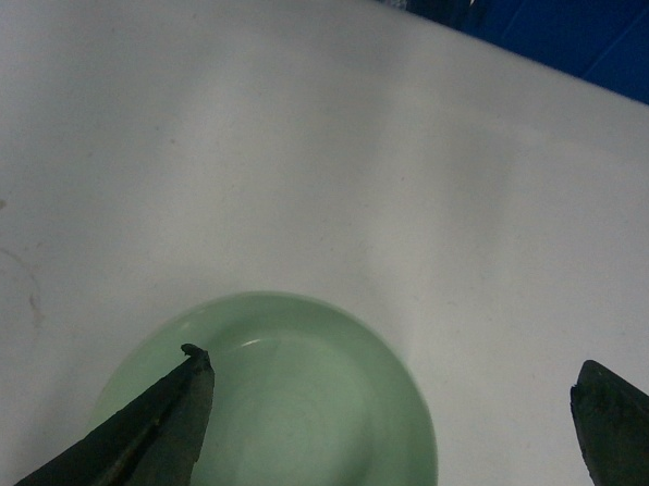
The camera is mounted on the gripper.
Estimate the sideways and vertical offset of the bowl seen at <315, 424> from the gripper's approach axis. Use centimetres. 2.8 to the left; 8.3 down
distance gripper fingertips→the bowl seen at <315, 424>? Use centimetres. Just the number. 10.2
